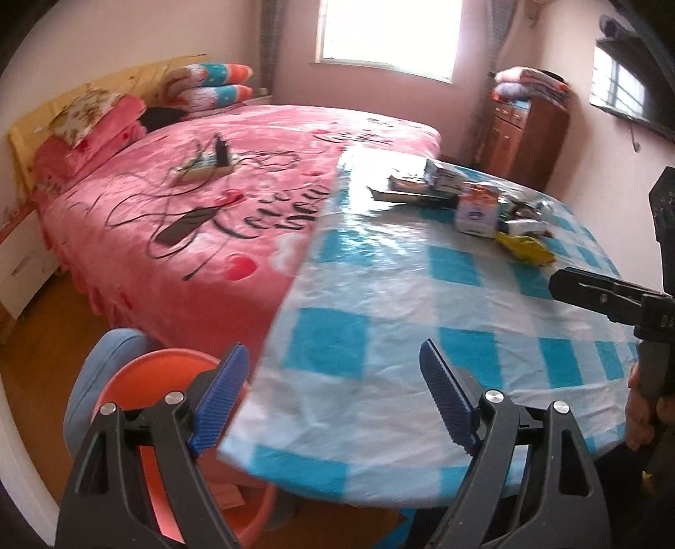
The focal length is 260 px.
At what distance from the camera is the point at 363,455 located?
12.3 centimetres

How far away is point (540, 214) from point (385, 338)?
1.522ft

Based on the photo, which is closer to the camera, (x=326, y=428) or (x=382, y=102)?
(x=326, y=428)

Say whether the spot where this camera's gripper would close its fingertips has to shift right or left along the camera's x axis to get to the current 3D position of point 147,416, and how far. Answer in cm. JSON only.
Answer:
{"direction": "left", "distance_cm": 6.1}

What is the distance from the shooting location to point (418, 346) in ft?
0.592

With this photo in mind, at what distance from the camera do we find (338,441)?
129 mm

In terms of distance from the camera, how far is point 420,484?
0.108 meters

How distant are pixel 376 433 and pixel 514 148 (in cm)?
179.7

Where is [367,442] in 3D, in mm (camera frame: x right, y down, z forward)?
(20, 98, 129)

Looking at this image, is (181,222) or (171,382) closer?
(171,382)

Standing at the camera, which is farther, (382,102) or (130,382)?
(382,102)

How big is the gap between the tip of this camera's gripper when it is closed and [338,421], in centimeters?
5.4

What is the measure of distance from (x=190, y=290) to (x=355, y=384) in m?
0.285

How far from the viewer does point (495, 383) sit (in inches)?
6.15

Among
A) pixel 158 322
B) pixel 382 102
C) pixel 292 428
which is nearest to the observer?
pixel 292 428

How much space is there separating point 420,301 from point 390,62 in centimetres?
284.7

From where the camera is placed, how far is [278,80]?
7.437 ft

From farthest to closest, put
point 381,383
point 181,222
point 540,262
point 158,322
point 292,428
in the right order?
point 181,222, point 158,322, point 540,262, point 381,383, point 292,428

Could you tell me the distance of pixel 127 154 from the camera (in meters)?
0.888

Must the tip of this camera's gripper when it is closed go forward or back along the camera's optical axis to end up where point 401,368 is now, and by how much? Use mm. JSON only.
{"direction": "forward", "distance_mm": 37}

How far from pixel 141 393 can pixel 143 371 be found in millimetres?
35

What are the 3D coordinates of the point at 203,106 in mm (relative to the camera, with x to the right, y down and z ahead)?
(-925, -1200, 1372)

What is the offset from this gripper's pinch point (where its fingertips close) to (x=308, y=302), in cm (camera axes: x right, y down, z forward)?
(-2.0, -1.3, 8.0)

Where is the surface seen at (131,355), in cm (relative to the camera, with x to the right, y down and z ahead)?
(-29.3, 11.5, 27.7)

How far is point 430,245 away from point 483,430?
23.9 centimetres

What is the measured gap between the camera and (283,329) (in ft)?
0.636

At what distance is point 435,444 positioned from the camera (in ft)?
0.416
